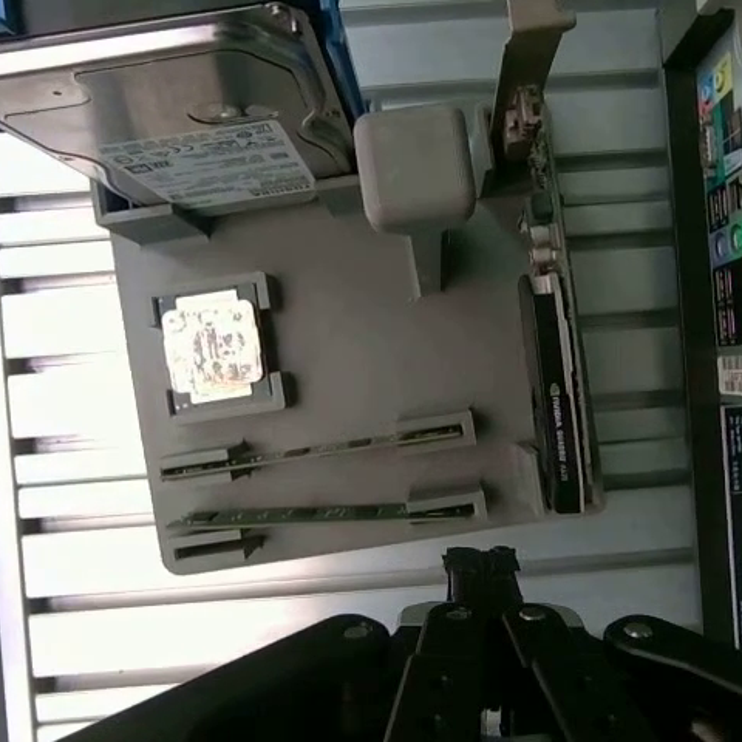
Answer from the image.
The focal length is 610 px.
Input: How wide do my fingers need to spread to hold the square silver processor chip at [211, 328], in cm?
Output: 4.3 centimeters
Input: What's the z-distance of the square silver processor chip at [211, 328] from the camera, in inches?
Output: 10.9 inches
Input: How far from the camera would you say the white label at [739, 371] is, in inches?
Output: 10.4 inches
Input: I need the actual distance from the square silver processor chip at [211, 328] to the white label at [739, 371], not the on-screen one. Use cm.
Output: 23.7 centimeters
